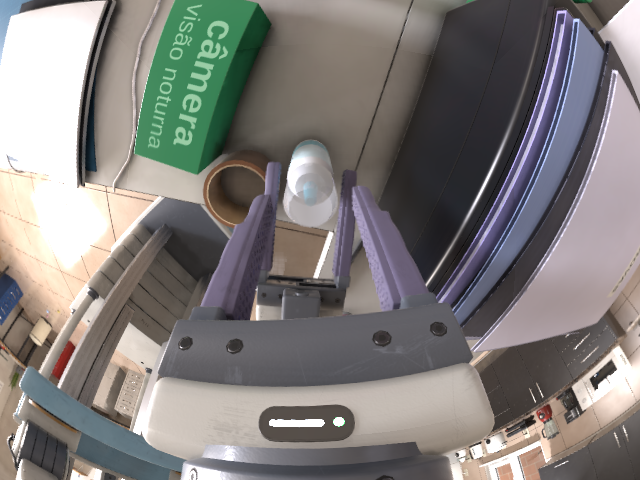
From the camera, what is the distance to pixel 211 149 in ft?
0.698

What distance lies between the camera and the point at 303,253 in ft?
4.210

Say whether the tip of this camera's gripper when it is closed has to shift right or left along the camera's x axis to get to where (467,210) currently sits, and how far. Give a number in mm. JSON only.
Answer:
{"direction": "right", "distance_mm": 99}

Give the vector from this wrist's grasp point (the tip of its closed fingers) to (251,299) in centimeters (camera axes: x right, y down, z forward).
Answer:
(-2.4, 5.2, -6.3)

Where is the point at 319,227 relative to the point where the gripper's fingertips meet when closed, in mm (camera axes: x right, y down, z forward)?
(5, 10, 156)

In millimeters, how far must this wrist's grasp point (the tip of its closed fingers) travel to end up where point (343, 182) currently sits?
70

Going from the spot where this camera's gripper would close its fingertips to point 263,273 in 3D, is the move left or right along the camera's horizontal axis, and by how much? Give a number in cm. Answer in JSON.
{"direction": "left", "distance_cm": 4.6}

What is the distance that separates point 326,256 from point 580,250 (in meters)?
0.299

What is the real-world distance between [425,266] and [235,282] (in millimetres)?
139

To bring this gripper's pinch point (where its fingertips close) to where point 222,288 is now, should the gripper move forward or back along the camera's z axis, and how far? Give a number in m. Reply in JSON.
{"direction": "back", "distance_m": 0.077}

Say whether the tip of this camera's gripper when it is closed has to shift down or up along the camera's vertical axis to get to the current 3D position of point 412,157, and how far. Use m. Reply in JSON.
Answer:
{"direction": "up", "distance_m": 0.055}

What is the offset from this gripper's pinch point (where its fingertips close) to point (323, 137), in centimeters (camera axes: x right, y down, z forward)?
(0.9, -8.6, 9.1)

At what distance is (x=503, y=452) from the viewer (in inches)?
65.29

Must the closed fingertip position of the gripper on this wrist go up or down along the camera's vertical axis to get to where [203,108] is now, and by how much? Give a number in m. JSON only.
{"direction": "up", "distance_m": 0.082}

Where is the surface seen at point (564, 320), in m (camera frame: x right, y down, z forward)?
(0.249, 0.082, 0.157)

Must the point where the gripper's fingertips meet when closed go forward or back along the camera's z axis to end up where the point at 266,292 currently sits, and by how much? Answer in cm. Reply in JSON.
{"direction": "forward", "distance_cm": 5.2}

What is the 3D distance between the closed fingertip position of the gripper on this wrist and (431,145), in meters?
0.120

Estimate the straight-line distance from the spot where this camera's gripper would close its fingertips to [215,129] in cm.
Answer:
12.0

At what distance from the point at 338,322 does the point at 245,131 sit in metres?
0.250

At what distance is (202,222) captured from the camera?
2.977 feet
